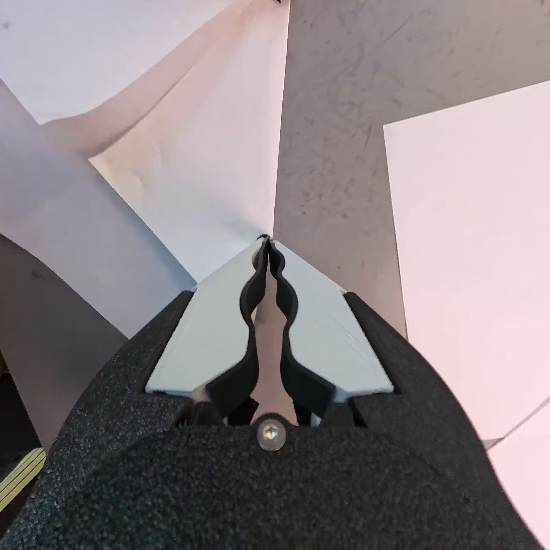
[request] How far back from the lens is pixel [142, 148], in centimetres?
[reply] 14.3 cm
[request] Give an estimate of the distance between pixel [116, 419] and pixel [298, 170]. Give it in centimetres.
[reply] 13.4 cm
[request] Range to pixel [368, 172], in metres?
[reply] 0.141 m
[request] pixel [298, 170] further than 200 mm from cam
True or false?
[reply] False
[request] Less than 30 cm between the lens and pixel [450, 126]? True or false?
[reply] True
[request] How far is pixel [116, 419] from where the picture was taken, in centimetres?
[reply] 5.8 cm
